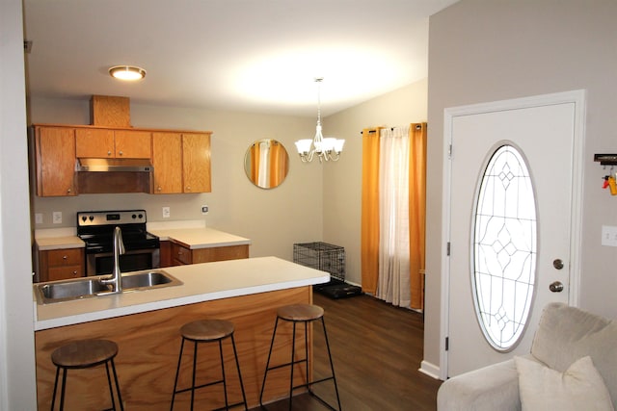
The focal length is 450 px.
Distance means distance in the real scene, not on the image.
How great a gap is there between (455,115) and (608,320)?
5.62 ft

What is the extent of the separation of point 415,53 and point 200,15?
1.96 meters

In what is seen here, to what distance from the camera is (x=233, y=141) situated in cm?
609

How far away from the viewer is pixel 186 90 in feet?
16.1

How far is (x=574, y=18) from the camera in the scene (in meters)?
2.49

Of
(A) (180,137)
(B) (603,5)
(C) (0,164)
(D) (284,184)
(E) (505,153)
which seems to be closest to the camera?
(C) (0,164)

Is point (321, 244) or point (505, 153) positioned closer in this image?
point (505, 153)

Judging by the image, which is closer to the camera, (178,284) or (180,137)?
(178,284)

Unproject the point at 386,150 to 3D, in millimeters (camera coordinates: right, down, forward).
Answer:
(919, -651, 5324)

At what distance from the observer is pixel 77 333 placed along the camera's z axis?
2.32 metres

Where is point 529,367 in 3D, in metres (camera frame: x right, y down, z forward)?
(0.97, 0.71, 1.98)

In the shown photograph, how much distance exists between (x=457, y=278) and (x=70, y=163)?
4.05 m

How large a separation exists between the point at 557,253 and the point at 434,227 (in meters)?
0.94

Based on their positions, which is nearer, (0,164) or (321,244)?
(0,164)

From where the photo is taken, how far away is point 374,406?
2982mm

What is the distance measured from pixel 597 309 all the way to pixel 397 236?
2.84 meters

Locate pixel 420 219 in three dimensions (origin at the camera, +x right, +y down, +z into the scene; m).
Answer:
(1.22, 0.16, 4.88)

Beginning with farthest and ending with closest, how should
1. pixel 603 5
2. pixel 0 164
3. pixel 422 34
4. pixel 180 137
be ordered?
pixel 180 137 > pixel 422 34 > pixel 603 5 > pixel 0 164

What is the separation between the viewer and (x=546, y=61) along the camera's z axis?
2637 mm

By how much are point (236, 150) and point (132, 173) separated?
1387mm

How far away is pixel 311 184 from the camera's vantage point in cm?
674

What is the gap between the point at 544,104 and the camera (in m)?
2.66

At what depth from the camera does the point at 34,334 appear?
7.06 feet
